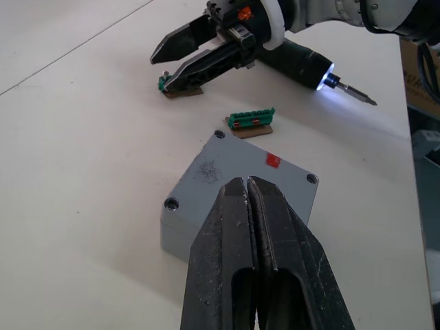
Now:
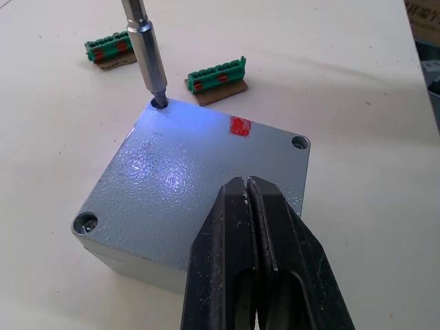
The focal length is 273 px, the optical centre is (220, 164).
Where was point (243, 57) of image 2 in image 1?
[272, 108]
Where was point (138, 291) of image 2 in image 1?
[178, 266]
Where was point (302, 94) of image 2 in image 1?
[314, 144]
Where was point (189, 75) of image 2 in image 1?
[231, 115]
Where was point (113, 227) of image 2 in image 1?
[188, 210]
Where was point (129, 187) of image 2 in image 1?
[198, 187]
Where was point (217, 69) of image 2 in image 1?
[252, 114]
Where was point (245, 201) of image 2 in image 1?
on the gripper
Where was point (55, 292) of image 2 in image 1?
[119, 255]
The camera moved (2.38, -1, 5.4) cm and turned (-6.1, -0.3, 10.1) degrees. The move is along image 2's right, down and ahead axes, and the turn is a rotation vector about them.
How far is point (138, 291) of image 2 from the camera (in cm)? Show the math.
In image 1: (178, 266)
Lens distortion: small
Corrected for the turn = (178, 266) rotated by (6.1, 0.3, -10.1) degrees = (196, 239)
Shift in x = 196 - 138 = 58 px
Pixels from centre = 196 - 220 = -24 px
Depth = (focal length * move right - pixels from centre * move ahead) / shift = (273 * 2.38 - (-24) * 5.4) / 58 = (649.74 - (-129.6)) / 58 = 779.34 / 58 = 13.4 cm
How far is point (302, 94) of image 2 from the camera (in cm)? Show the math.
In image 1: (314, 144)
Lens distortion: small
Corrected for the turn = (314, 144) rotated by (6.1, 0.3, -10.1) degrees = (310, 98)
Shift in x = 310 - 302 = 8 px, too small to triangulate
Estimated depth ~ 22.1 cm
